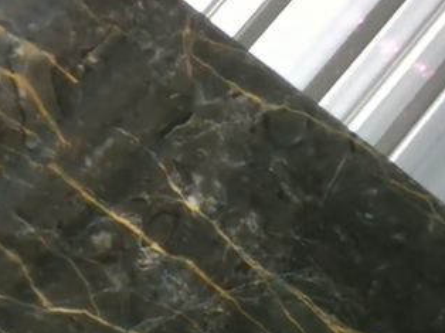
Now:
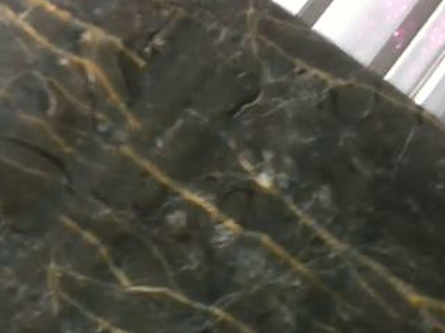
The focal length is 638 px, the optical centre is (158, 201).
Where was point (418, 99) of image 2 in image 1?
[352, 127]
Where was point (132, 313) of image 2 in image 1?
out of view
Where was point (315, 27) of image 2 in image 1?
[251, 50]
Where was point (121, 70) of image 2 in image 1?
[53, 86]
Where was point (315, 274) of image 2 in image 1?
[238, 301]
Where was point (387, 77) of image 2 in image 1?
[321, 103]
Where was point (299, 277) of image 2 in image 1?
[222, 303]
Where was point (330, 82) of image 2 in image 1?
[264, 107]
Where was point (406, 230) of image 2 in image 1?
[333, 259]
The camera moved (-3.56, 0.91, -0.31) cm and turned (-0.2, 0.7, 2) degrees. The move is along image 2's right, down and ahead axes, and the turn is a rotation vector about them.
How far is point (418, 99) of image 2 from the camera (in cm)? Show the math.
In image 1: (352, 127)
Lens distortion: small
Corrected for the turn = (352, 127) rotated by (0.2, -0.7, -2) degrees = (341, 118)
Parallax in x = 341 − 418 = -77 px
Pixels from centre = 341 − 158 = 183 px
Depth = (focal length × move right − pixels from centre × move ahead) / parallax = (638 × (-3.56) − 183 × (-0.31)) / (-77) = (-2271.28 − (-56.73)) / (-77) = -2214.55 / (-77) = 28.8 cm
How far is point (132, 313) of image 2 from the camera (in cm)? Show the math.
In image 1: out of view, so can't triangulate
Depth by eye ≈ 27.4 cm
